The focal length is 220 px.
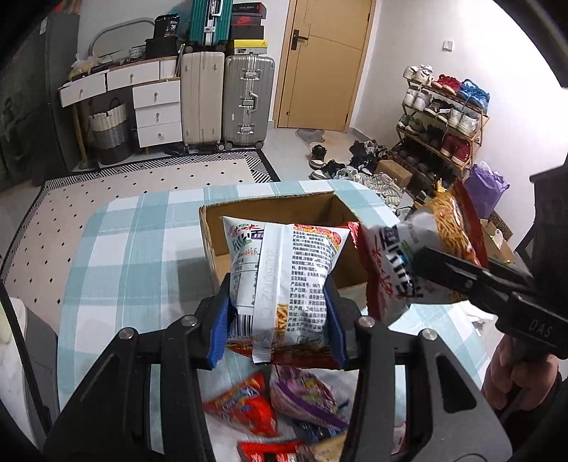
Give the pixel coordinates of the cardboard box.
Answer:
(213, 241)

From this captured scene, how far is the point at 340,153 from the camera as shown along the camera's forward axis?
1854mm

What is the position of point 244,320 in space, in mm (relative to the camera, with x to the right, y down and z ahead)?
(-15, 42, 85)

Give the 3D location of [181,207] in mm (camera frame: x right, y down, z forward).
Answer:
(-192, -30, 406)

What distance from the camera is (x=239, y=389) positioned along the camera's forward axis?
0.168m

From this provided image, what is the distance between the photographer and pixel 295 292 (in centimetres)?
9.2

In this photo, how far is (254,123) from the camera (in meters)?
1.508

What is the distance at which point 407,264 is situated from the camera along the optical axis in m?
0.117

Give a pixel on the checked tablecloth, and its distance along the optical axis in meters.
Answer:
[142, 248], 0.318 meters

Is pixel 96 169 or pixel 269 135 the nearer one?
pixel 96 169

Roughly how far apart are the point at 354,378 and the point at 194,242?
0.317 meters

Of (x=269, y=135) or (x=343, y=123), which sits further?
(x=343, y=123)

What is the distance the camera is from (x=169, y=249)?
0.328 metres

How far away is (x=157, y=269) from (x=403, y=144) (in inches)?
75.08

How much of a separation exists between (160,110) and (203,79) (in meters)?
0.370

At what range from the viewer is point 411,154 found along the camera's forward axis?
4.720 ft

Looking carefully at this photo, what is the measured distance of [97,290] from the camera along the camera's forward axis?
24.1 centimetres

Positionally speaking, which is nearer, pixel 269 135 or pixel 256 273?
pixel 256 273

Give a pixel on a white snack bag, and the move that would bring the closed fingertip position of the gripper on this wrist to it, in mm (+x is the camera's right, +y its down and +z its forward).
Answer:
(284, 269), offset (3, -14, -34)

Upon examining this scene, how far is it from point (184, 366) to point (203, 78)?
5.159ft
